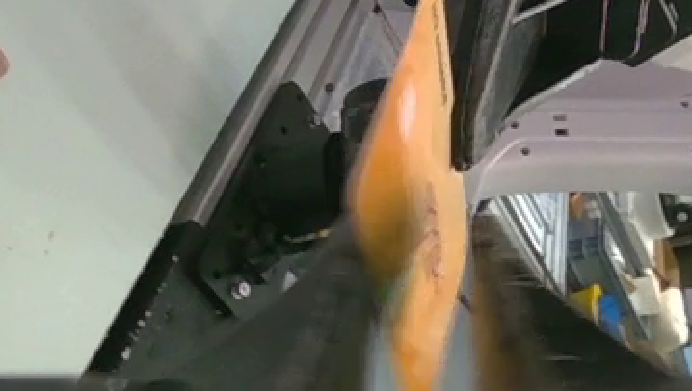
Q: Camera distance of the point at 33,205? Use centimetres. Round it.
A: Approx. 43 centimetres
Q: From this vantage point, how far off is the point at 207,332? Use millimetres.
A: Approx. 509 millimetres
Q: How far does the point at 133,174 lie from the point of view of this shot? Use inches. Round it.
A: Approx. 19 inches
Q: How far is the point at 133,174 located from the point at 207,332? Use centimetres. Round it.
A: Approx. 10 centimetres
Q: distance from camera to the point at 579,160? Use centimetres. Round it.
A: Approx. 49 centimetres
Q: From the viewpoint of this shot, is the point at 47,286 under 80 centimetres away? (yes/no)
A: Yes
